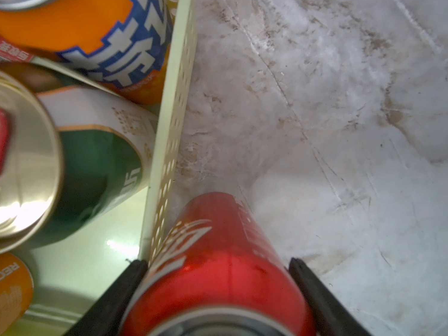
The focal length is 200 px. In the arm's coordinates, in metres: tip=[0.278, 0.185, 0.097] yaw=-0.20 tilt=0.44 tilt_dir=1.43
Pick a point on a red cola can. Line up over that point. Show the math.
Red cola can: at (253, 304)
Spot straight below the gripper: (222, 213)
Error right in the image ≈ 0.010 m
Error up in the image ≈ 0.013 m (as if seen from straight overhead; perspective puts the point's pixel below the landing spot)
Image right, in the arm's axes = (cos(yaw), sin(yaw)) = (cos(-0.20), sin(-0.20)) = (0.980, -0.199)
Image up, in the arm's axes = (-sin(yaw), cos(yaw)) = (0.199, 0.980)
Move = error right × image right + error up × image up = 0.010 × (0.980, -0.199) + 0.013 × (0.199, 0.980) = (0.012, 0.011) m
Goal = tip + move = (0.278, 0.185) + (0.012, 0.011) = (0.290, 0.196) m
Length of the move = √(0.012² + 0.011²) = 0.016 m
Lined up already (within 0.02 m)? 0.016 < 0.02, so yes
